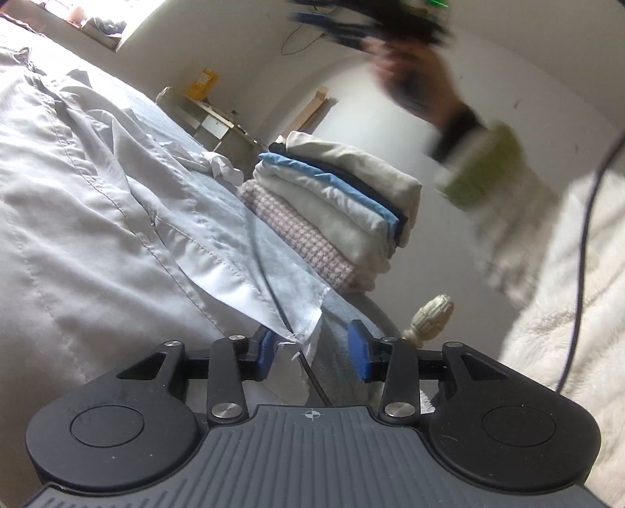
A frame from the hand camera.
Compute the depth of the spot at <100, 185> in camera coordinates. Tell me briefly. Estimated at 0.172 metres.
Tell me the distance from the viewpoint to the spot at <196, 130>. Tell me briefly. 1.819 metres from the camera.
Would the spot at <383, 37> be farther from the viewpoint than the spot at <147, 310>? Yes or no? Yes
The spot at <338, 58> is how far from the camera? Tell me briefly. Its depth is about 2.036 metres.
How do the spot at <513, 216> and the spot at <336, 99> compare, which is closer to the camera? Tell me briefly. Pretty sure it's the spot at <513, 216>.
How far is the spot at <383, 37> located from the spot at <513, 216>? Tell me briefly. Around 0.251 metres.
